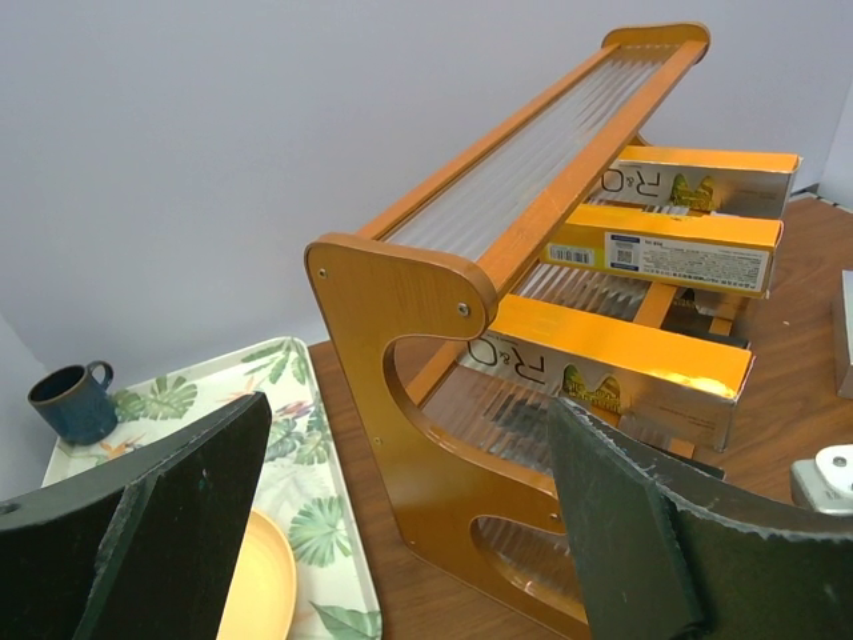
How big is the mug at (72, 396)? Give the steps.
Physical size: about 9.4 cm
Edge pixels: (67, 366), (82, 445)
Size in the image = sqrt((82 - 67)^2 + (445 - 366)^2) = 80 px
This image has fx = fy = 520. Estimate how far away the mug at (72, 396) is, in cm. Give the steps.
Distance = focal length * physical size / size in the image = 520 * 9.4 / 80 = 61.1 cm
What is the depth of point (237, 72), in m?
0.543
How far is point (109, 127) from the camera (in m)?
0.538
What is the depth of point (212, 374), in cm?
68.2
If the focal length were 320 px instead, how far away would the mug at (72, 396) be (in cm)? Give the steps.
Distance = focal length * physical size / size in the image = 320 * 9.4 / 80 = 37.6 cm
